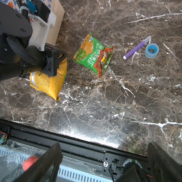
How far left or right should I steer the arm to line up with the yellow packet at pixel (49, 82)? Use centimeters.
left 15.9 cm
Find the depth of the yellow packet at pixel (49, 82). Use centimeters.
29.0 cm
